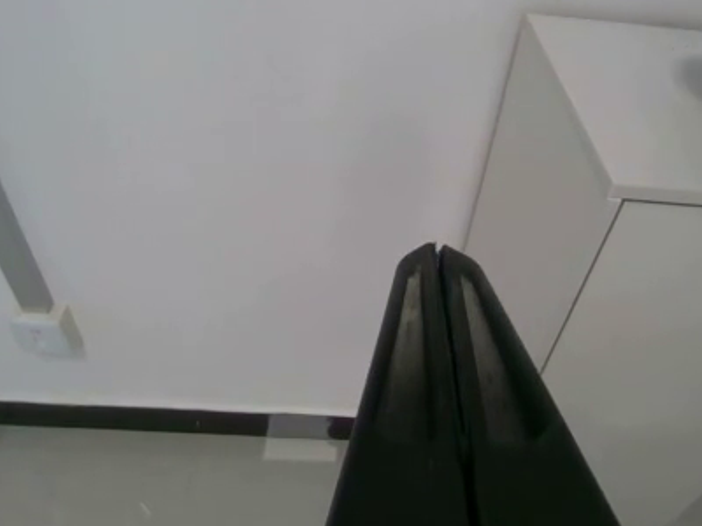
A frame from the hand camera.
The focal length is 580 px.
Prompt: distance pixel column 190, row 470 and pixel column 93, row 41
(Unit: millimetres)
Response: That's roughly 736 mm.

Prompt: distance pixel column 155, row 442 and pixel column 313, row 418
(Unit: millimetres)
Response: That's roughly 293 mm.

Prompt: distance pixel column 539, row 113 and pixel column 676, row 216
(Unit: millimetres)
Response: That's roughly 179 mm.

Prompt: Need the closer of pixel column 93, row 41 and pixel column 137, row 486 to the camera.
Response: Looks like pixel column 93, row 41.

Prompt: Tell me whether pixel column 313, row 418 is closer to the camera than pixel column 539, row 113.
Response: no

Prompt: Does the camera see pixel column 676, row 216 from a shorter distance than pixel column 190, row 470?
Response: yes

Prompt: Looking at this photo, what's the depth of pixel column 155, row 442 in millimetres?
Response: That's 1057 mm.

